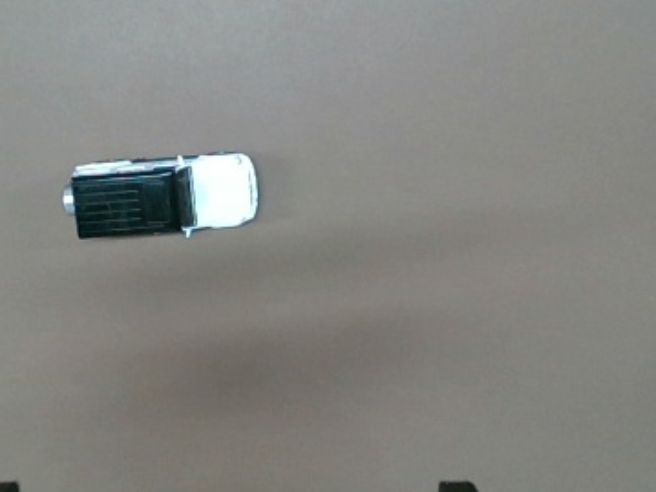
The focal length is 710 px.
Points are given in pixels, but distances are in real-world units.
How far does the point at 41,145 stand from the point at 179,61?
117 millimetres

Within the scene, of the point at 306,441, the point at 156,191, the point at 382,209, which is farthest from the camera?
the point at 306,441

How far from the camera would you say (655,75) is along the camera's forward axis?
51.5 cm

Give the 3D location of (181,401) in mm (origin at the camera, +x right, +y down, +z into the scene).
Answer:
(-113, 120, 542)

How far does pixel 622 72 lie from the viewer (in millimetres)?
513

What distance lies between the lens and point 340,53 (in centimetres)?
49.6

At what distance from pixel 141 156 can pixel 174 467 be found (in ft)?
0.802

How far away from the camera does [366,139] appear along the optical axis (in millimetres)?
510

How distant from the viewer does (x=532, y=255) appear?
1.763ft

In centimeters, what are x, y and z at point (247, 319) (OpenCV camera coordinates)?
(-6.1, 5.5, 53.2)

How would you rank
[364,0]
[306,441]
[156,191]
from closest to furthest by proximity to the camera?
1. [156,191]
2. [364,0]
3. [306,441]

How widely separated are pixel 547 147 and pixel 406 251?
125mm

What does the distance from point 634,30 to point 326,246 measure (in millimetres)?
265

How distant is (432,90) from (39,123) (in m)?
0.281

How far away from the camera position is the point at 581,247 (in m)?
0.539

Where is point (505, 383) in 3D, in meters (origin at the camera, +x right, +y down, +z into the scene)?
(0.135, 0.105, 0.558)

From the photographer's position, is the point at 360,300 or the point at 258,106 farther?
the point at 360,300

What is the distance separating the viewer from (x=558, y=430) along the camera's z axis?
569mm

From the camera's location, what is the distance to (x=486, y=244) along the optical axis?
53.3cm

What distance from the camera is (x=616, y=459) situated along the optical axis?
578 millimetres

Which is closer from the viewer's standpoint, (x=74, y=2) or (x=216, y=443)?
(x=74, y=2)

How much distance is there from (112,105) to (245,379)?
0.744 ft

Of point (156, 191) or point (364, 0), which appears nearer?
point (156, 191)
